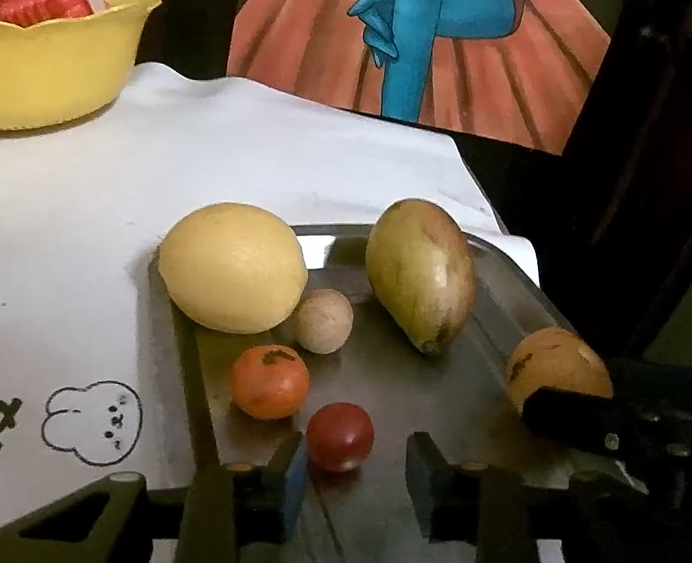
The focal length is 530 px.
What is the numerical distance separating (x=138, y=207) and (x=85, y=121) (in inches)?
5.89

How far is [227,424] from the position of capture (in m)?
0.188

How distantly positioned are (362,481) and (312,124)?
13.91 inches

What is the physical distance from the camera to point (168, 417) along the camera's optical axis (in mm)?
183

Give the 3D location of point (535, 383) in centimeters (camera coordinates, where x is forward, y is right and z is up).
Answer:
(18.7, 7.2, -3.8)

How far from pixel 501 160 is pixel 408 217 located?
0.704m

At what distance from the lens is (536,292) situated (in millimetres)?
280

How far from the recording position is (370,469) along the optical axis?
0.606 ft

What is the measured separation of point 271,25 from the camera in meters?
0.687

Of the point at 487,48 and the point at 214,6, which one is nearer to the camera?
the point at 214,6

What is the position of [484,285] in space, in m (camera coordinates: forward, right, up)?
(0.297, 0.080, -0.002)

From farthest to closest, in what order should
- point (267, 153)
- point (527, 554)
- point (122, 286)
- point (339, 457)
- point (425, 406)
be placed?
point (267, 153) > point (122, 286) > point (425, 406) > point (339, 457) > point (527, 554)

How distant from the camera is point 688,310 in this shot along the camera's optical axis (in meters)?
0.695

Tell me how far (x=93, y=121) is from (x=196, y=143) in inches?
3.77

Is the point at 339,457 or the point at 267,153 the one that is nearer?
the point at 339,457

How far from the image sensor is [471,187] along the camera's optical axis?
16.89 inches

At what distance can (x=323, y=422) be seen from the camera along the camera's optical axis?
7.00 inches

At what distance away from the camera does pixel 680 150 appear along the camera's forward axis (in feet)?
2.387

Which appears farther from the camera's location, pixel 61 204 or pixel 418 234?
pixel 61 204

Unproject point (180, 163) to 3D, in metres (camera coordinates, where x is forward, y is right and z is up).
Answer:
(0.350, -0.116, 0.084)

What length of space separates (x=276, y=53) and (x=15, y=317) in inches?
24.47

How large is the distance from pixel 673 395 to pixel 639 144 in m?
0.822

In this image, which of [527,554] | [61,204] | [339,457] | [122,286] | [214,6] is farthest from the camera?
[214,6]
